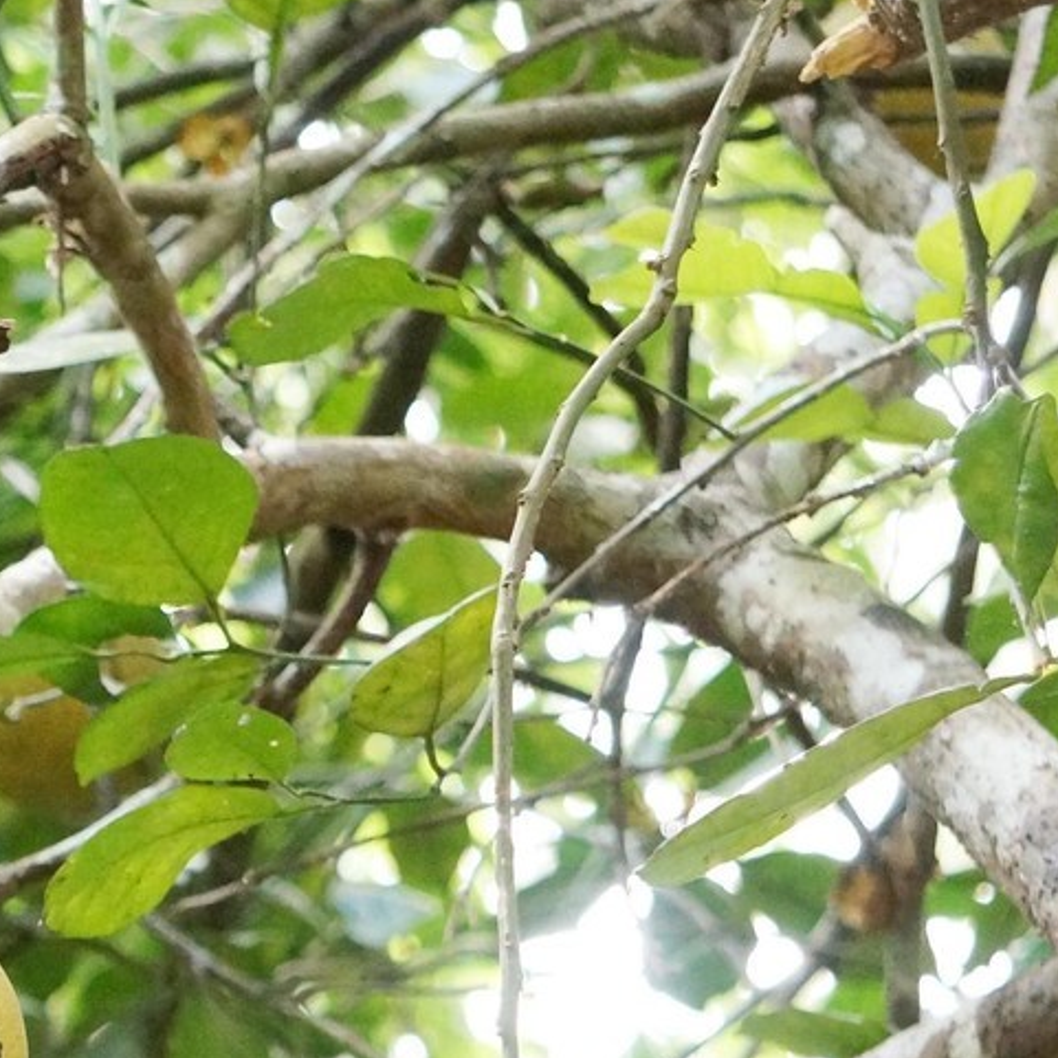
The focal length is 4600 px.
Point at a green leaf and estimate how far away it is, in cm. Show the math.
Location: (801, 788)
Edge pixels: (645, 880), (979, 682)
Span in pixels = sqrt((979 - 645)^2 + (880 - 682)^2) = 388 px
Actual span ≈ 11.8 cm
Depth = focal length * actual span / span in pixels = 4600 * 11.8 / 388 = 139.9 cm
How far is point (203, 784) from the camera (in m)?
1.622
